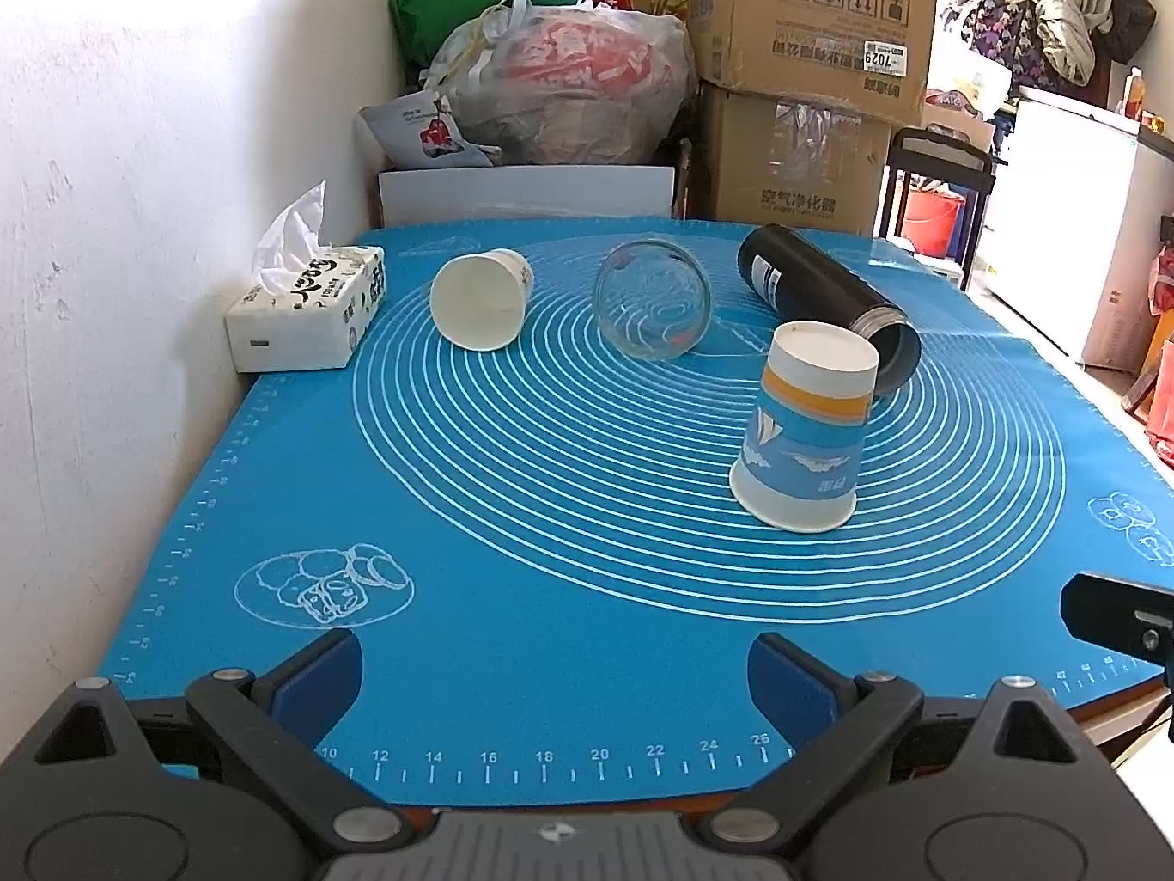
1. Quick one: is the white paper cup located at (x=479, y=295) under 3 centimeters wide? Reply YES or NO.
NO.
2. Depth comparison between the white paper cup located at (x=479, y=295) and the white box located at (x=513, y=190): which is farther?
The white box.
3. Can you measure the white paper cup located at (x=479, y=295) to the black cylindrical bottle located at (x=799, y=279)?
23.7 centimeters.
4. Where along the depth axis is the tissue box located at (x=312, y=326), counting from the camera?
40.5 centimeters.
